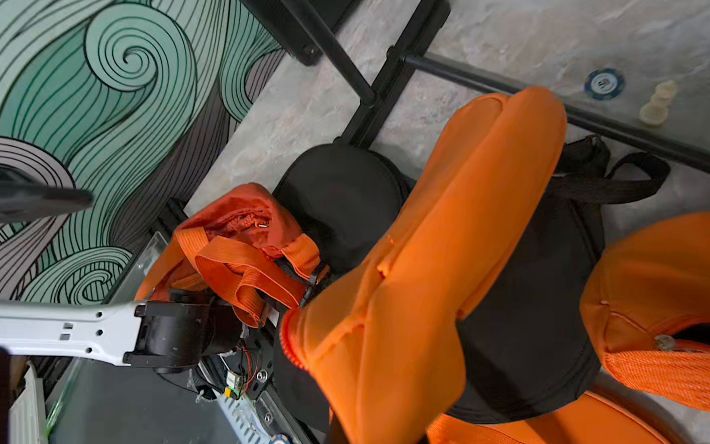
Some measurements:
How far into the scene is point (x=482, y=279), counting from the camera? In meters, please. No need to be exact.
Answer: Maybe 0.10 m.
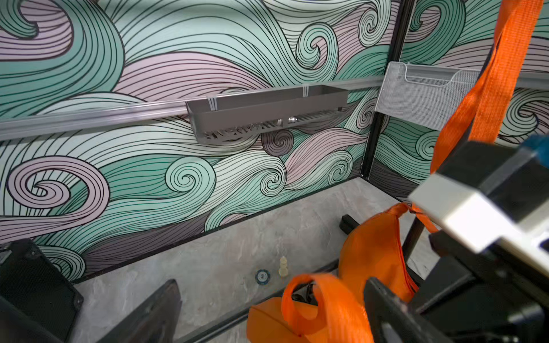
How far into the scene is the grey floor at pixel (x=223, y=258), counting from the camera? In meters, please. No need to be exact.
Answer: Maybe 0.56 m.
